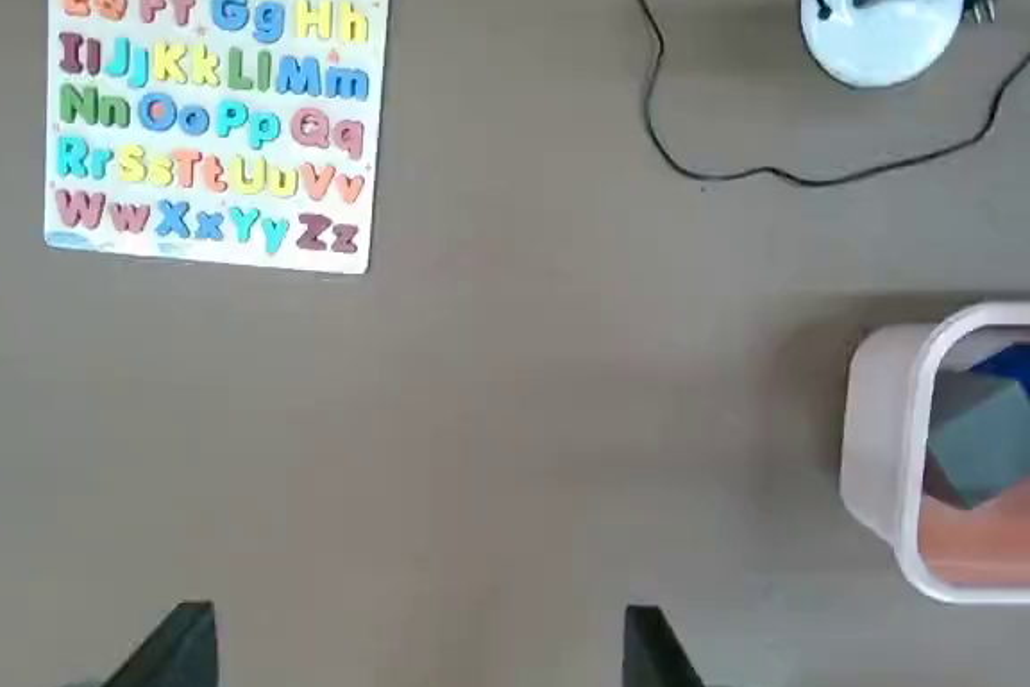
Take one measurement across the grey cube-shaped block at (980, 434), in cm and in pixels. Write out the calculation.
Actual size ≈ 10.9 cm
Opposite edges: (974, 506), (986, 376)
Size in pixels = √((986 - 974)² + (506 - 376)²) = 131 px
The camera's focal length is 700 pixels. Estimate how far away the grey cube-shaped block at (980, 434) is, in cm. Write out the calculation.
Distance from the camera = focal length × actual size / size in pixels = 700 × 10.9 / 131 = 58.2 cm
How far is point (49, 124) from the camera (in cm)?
62.8
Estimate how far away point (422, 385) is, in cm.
66.5
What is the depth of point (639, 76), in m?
0.62
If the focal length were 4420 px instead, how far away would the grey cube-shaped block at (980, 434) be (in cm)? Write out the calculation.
Distance from the camera = focal length × actual size / size in pixels = 4420 × 10.9 / 131 = 367.8 cm
